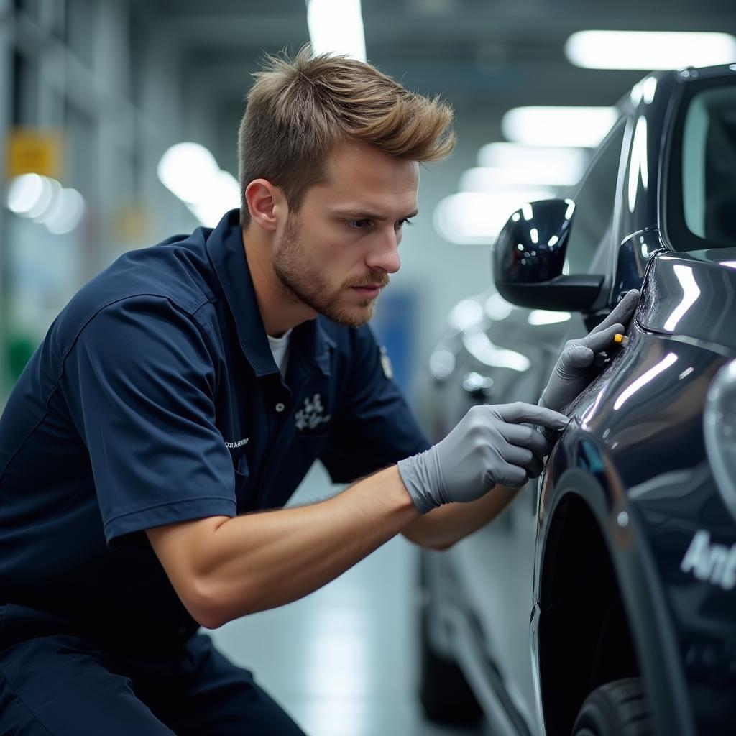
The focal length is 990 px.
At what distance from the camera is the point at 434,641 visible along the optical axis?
2.67m

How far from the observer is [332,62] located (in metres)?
1.64

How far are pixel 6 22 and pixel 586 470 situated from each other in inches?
233

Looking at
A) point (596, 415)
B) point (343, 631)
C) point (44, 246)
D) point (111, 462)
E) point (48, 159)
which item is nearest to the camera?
point (596, 415)

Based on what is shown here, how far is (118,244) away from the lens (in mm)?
9414

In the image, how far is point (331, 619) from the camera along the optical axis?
372cm

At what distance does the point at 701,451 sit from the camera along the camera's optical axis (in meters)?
0.84

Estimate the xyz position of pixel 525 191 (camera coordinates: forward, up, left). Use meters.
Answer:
(14.35, 2.56, -2.29)

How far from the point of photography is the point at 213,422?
1383 mm

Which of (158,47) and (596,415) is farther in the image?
(158,47)

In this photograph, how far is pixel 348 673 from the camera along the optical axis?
309 cm

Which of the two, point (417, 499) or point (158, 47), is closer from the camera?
point (417, 499)

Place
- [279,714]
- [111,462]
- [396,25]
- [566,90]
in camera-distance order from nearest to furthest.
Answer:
[111,462]
[279,714]
[396,25]
[566,90]

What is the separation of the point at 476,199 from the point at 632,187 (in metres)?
13.3

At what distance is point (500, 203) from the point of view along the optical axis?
14.6 m

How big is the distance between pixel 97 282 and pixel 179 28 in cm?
981

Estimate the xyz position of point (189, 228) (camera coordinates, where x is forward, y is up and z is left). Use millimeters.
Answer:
(13250, 1862, 2392)

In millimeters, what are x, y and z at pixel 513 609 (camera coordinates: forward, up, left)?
(1571, -383, -231)

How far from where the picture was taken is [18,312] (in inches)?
254

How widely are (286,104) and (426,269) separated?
1330 cm

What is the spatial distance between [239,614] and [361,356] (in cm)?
75

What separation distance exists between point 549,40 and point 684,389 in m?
10.0

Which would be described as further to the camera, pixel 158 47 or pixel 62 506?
pixel 158 47
